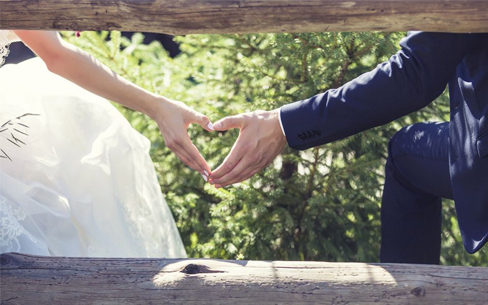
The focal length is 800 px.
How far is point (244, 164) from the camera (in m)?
1.484
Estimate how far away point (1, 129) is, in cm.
143.1
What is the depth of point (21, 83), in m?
1.559
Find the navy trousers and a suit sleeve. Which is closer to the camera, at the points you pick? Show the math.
Navy trousers: pixel (415, 194), depth ~ 156.0 cm
Suit sleeve: pixel (378, 91), depth ~ 134.8 cm
Comparison: 134.8 < 156.0
Closer: suit sleeve
